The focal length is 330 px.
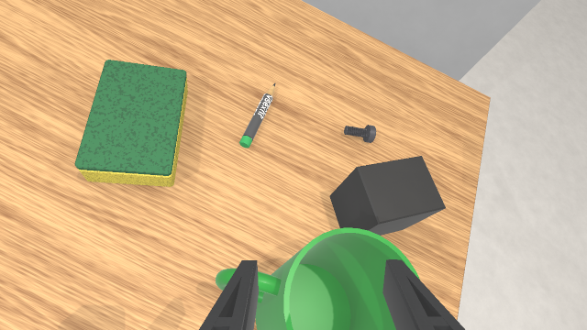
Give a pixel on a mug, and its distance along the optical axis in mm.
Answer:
(327, 284), 288 mm

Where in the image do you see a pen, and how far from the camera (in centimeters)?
(257, 118), 33.7 centimeters

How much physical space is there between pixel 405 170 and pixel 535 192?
4.970ft

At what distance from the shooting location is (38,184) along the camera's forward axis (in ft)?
0.896

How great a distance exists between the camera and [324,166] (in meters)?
0.344

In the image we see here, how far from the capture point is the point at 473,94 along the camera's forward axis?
1.461ft

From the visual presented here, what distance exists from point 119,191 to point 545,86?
2173mm

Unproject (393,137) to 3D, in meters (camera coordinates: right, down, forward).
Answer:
(0.115, -0.032, 0.382)

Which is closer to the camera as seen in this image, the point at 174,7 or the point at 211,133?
the point at 211,133

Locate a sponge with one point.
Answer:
[134, 126]

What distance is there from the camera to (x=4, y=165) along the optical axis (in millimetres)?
273

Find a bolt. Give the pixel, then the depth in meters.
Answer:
(361, 133), 0.358 meters

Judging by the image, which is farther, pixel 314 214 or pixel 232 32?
pixel 232 32

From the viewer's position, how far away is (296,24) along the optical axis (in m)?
0.425

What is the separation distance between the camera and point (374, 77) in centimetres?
41.6

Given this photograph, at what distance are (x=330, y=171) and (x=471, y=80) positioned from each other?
1.643 meters

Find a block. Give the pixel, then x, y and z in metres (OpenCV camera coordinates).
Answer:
(386, 196), at (0.073, 0.025, 0.262)

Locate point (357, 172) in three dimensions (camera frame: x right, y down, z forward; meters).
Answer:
(0.052, 0.006, 0.270)

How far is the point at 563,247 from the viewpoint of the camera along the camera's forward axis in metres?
1.353

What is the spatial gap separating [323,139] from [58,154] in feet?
0.804

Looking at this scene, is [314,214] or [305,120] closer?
[314,214]

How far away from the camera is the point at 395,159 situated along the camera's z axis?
1.210ft
